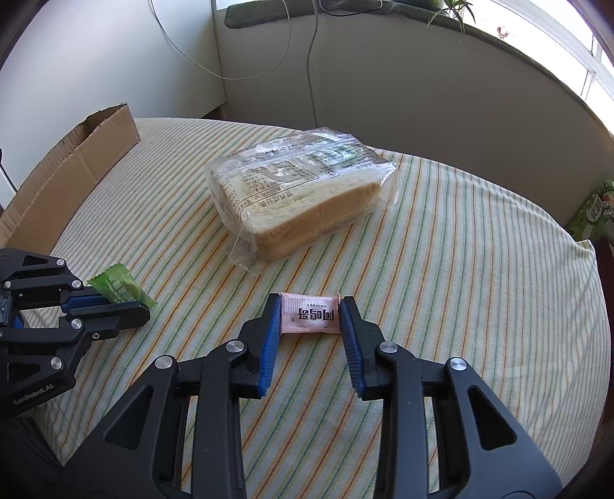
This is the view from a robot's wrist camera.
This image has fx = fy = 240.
how far apart the pink candy packet at (310, 316) and the point at (212, 284)
2.5 in.
Please give distance of the point at (170, 248) from the point at (134, 348).
3.0 in.
I need to know: is the point at (170, 248) nearer the camera than the point at (134, 348) is?
No.
Which of the point at (212, 284) and the point at (195, 385) is at the greater distance from the camera?
The point at (212, 284).
